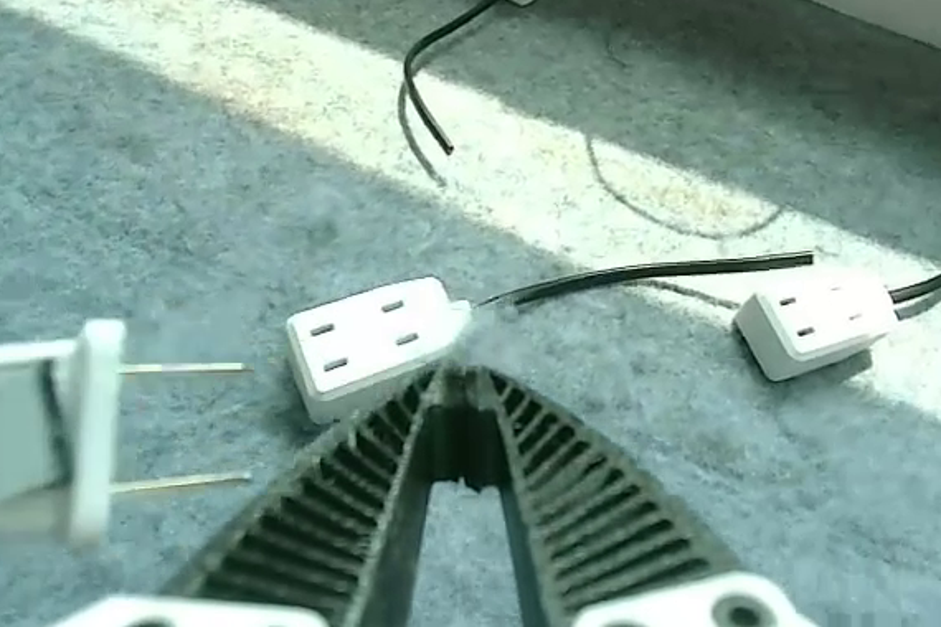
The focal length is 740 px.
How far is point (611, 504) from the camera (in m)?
0.092
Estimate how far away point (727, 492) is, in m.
0.232
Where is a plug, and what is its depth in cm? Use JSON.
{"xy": [367, 339], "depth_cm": 21.8}
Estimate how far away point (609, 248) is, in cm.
28.4
